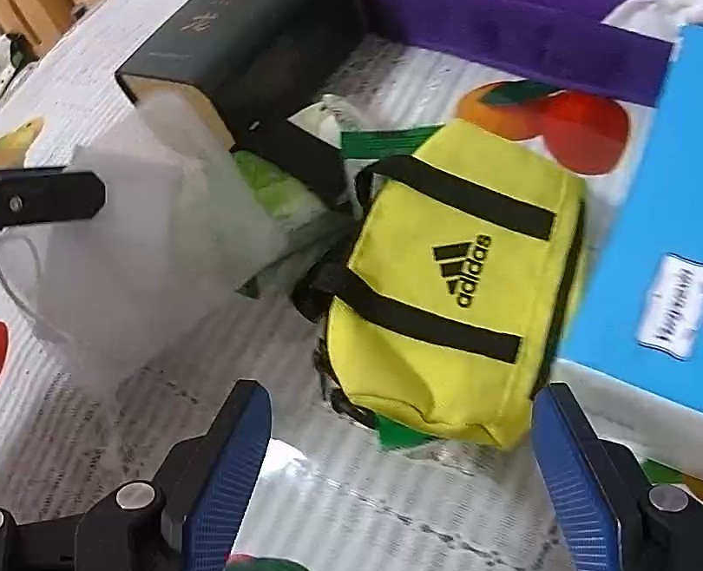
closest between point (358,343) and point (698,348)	Point (698,348).
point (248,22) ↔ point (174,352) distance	152 millimetres.
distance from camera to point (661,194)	133 millimetres.
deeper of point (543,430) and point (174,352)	Point (174,352).
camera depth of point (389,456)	175 millimetres.
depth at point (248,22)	224 millimetres.
